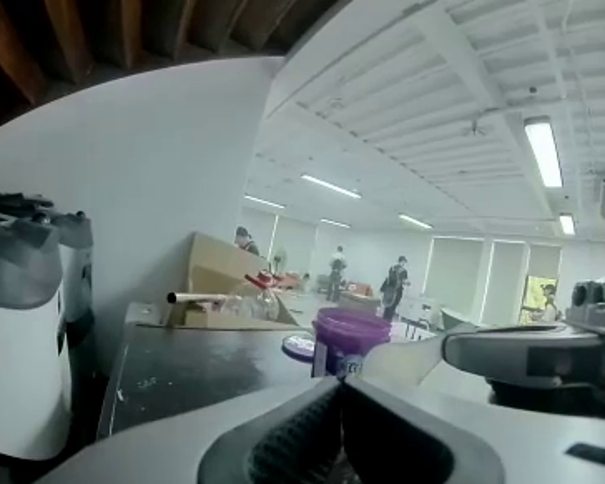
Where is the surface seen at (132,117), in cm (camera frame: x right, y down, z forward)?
(-100.0, -72.2, 128.0)

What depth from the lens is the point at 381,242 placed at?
15.378 ft

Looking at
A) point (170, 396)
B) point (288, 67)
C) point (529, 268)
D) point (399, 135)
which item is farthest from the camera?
point (529, 268)

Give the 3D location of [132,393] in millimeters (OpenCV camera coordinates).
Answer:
(-289, 242, 343)

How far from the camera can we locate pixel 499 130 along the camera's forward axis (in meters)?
1.580

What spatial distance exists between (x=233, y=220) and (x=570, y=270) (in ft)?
15.887

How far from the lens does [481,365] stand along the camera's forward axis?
0.129 meters

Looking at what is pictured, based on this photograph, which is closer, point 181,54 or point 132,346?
point 132,346

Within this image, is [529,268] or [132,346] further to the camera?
[529,268]

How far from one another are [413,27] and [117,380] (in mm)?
2080

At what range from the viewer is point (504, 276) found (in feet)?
11.114

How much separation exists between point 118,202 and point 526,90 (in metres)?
2.842

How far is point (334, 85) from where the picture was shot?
206.6cm

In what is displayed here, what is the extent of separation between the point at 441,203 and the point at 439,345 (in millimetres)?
4435

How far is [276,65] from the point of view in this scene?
1.697 metres

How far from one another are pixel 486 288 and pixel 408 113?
3.160 meters

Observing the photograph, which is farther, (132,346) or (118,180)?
(118,180)

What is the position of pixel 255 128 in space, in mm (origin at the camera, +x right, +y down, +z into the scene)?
(-347, -801, 1727)

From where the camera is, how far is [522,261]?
10.526ft

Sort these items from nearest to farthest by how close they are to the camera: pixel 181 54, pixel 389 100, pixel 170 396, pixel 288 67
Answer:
1. pixel 170 396
2. pixel 181 54
3. pixel 288 67
4. pixel 389 100

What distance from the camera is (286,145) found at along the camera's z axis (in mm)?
3537

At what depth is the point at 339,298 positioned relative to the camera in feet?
16.116

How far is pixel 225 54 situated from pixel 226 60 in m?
0.070
